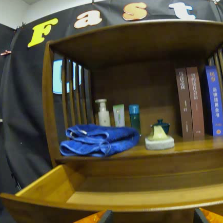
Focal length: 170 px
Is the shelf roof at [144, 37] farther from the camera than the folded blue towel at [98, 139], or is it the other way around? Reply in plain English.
Between the shelf roof at [144, 37] and the folded blue towel at [98, 139], the more distant from the lens is the shelf roof.
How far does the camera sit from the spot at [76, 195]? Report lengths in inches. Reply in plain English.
In camera coordinates, the spot at [76, 195] has a depth of 16 in.
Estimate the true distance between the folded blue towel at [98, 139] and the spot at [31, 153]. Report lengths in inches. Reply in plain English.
The actual distance between the folded blue towel at [98, 139] and the spot at [31, 153] is close to 43 in.
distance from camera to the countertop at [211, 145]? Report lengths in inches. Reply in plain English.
The range from the camera to the countertop at [211, 145] is 14 in.
